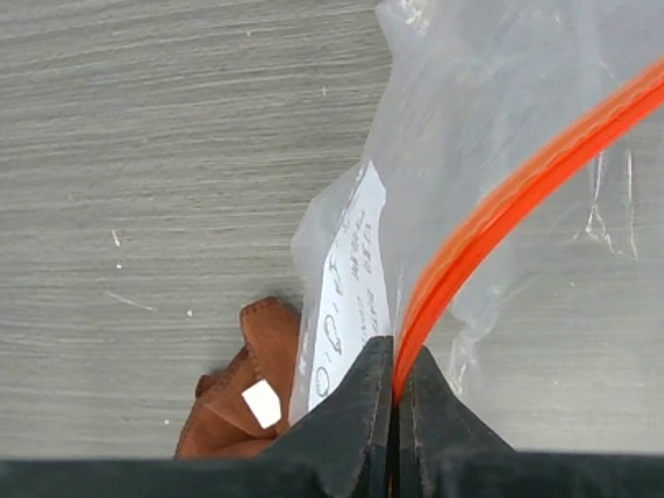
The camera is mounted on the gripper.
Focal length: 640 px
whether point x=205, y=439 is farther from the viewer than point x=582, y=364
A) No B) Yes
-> B
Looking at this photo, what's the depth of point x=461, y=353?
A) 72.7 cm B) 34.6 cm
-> B
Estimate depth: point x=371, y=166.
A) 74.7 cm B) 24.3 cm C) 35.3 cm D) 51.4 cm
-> C
